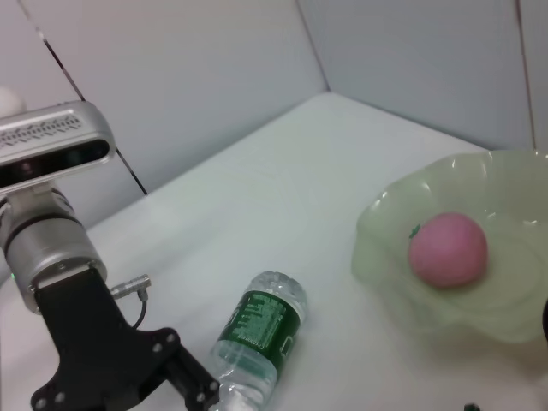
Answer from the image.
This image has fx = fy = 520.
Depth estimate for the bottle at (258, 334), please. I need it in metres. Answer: 0.426 metres
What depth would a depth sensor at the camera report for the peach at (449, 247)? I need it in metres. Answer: 0.428 metres
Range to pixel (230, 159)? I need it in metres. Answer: 0.810 metres
